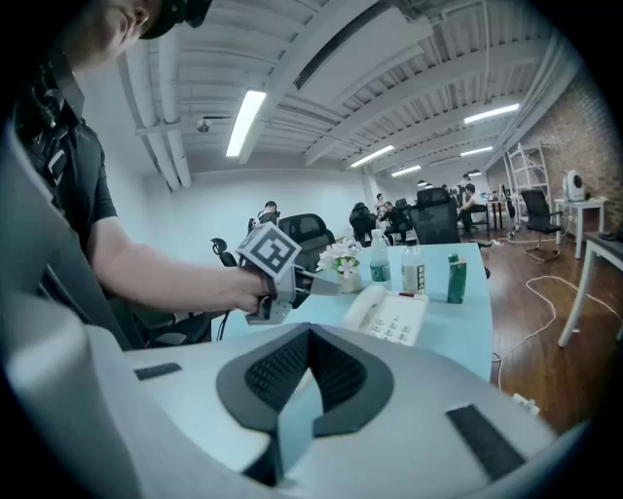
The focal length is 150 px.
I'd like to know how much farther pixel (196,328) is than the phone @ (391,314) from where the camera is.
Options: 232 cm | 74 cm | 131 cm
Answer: 74 cm
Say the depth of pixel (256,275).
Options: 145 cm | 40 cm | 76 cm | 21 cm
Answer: 21 cm
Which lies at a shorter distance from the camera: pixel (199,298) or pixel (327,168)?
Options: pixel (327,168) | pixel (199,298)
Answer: pixel (199,298)
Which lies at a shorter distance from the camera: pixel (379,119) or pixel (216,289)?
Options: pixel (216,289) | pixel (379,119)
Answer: pixel (216,289)
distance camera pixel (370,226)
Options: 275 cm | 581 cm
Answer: 275 cm
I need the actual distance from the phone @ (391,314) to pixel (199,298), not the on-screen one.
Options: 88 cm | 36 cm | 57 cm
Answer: 36 cm
